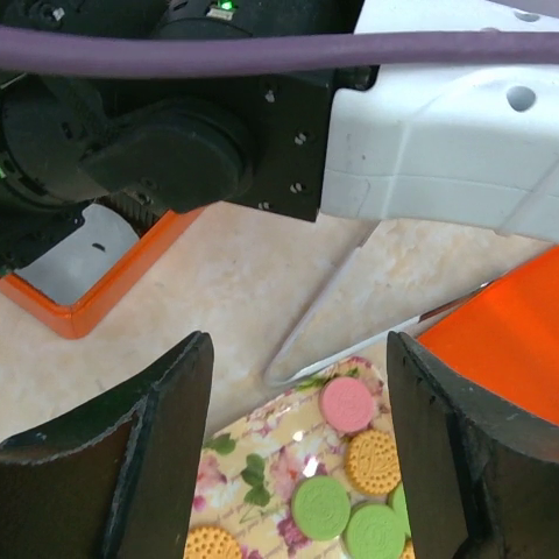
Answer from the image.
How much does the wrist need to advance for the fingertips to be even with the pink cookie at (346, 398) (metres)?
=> 0.109 m.
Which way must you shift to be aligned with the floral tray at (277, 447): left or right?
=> Left.
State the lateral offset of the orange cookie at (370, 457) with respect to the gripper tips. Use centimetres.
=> Right: 5.7 cm.
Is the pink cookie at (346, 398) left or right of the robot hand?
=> Right.
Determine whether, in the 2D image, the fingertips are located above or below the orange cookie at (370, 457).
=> Above.
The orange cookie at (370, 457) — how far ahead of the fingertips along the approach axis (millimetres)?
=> 66 mm.
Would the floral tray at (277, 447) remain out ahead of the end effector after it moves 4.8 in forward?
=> No.
